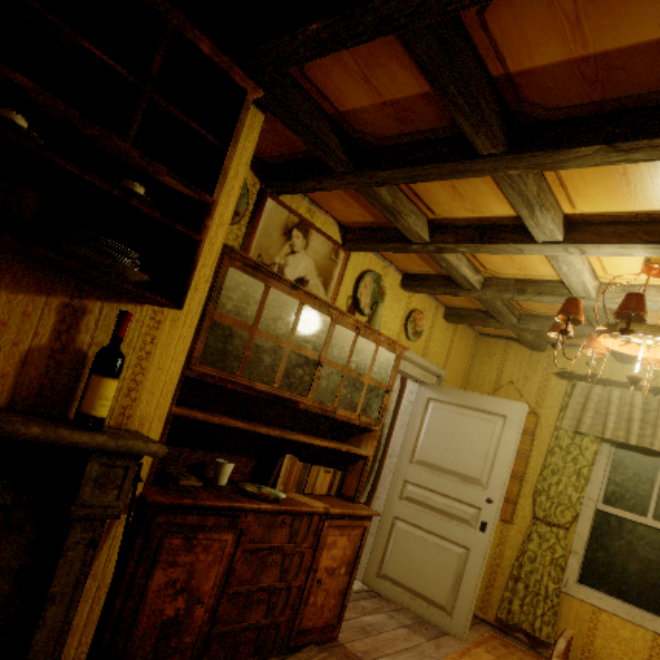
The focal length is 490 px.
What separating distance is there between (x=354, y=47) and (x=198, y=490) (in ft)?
7.00

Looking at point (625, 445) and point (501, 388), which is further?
point (501, 388)

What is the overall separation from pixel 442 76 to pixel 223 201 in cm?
109

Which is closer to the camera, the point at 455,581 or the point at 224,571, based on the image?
the point at 224,571

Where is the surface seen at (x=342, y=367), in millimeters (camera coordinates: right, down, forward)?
(88, 261, 3288)

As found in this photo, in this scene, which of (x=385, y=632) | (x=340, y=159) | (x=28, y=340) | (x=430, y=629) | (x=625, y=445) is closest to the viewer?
(x=28, y=340)

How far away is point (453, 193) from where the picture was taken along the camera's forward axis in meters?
2.84

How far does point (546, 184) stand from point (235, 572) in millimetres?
2562

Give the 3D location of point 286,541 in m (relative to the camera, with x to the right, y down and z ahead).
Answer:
(-0.26, 1.29, 2.90)

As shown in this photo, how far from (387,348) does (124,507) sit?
84.6 inches

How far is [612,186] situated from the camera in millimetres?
2310

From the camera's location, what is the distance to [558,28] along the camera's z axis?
1.65 metres

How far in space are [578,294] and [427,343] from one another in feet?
5.71

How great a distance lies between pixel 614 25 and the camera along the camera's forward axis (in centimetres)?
157

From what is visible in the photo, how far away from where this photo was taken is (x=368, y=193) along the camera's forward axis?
2920 millimetres

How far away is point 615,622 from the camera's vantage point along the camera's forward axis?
156 inches

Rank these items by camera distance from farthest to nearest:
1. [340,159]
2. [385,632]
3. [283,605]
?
1. [385,632]
2. [283,605]
3. [340,159]

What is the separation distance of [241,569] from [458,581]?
2342 millimetres

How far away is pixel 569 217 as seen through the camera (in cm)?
268

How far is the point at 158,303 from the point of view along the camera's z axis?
1.97 m

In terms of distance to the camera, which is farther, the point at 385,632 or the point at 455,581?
the point at 455,581

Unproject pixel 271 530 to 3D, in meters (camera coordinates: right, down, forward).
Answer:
(-0.34, 1.18, 2.80)

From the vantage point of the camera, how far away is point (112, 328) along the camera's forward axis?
2.06 m
